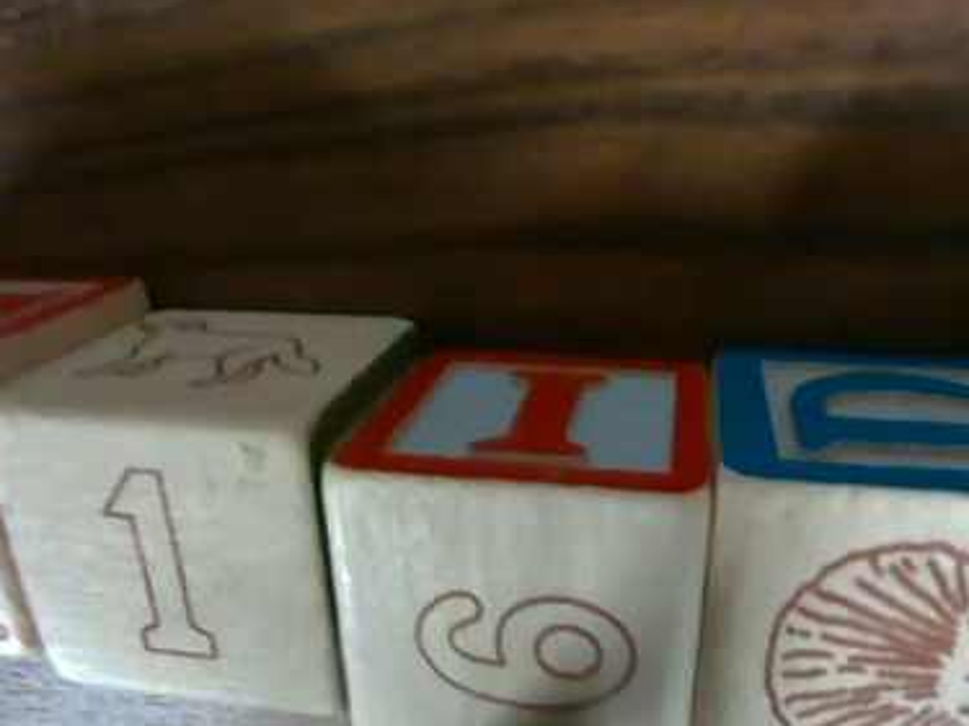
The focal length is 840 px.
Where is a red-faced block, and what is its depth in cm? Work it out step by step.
Pixel: (520, 476)
Edges: (332, 563), (701, 582)
Size in the image = sqrt((701 - 332)^2 + (582 - 563)^2) = 369 px
True size: about 2.8 cm
Depth = focal length * true size / size in the image = 840 * 2.8 / 369 = 6.4 cm
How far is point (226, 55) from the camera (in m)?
0.083
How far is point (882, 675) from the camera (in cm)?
6.1
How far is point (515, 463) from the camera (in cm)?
6.2
